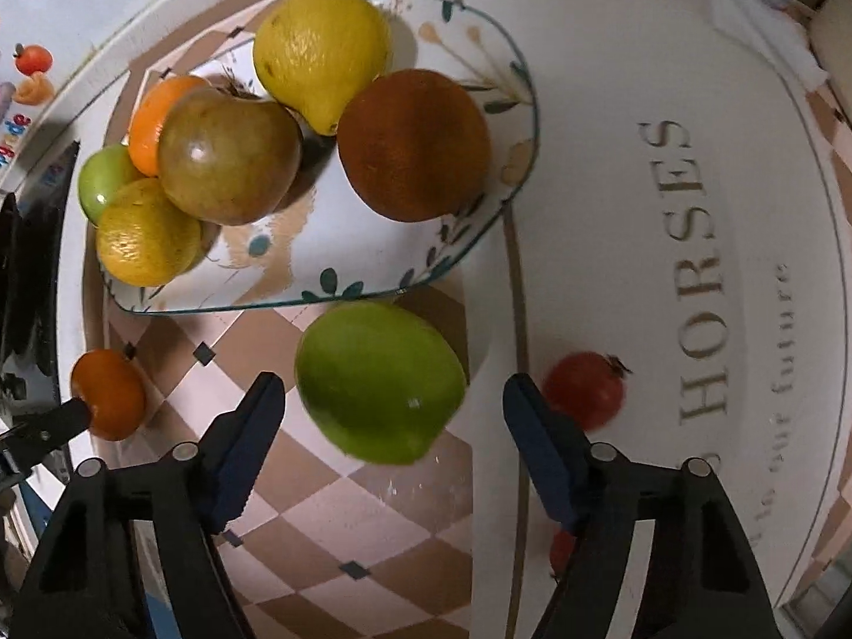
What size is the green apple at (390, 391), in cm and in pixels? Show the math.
Actual span ≈ 5.6 cm
Endpoints: (305, 330), (443, 429)
Span in pixels = √((443 − 305)² + (429 − 330)²) = 170 px
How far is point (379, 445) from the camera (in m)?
0.105
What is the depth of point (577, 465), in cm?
6.6
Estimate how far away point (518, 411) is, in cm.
9.6
